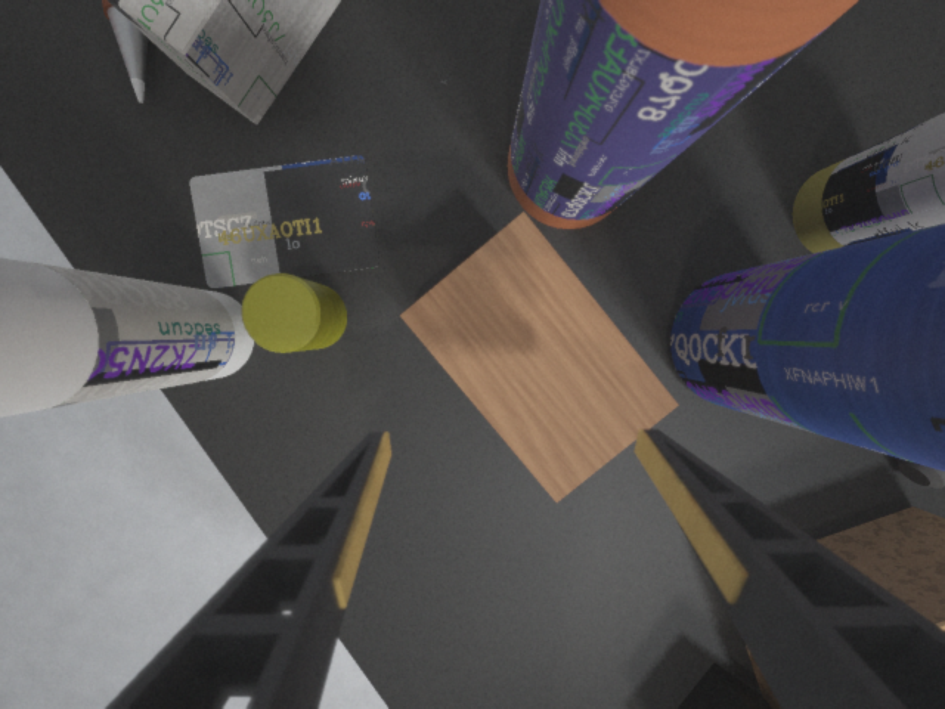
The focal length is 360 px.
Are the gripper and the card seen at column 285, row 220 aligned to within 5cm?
Nope
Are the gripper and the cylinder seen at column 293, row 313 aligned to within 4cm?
Nope
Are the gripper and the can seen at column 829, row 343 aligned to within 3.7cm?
Nope
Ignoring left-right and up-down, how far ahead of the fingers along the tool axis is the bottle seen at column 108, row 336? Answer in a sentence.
Depth-wise, along the approach, the bottle seen at column 108, row 336 lies in front of the fingers by 3.0cm.
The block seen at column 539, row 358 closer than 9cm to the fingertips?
Yep
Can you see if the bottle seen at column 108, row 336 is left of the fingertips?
Yep
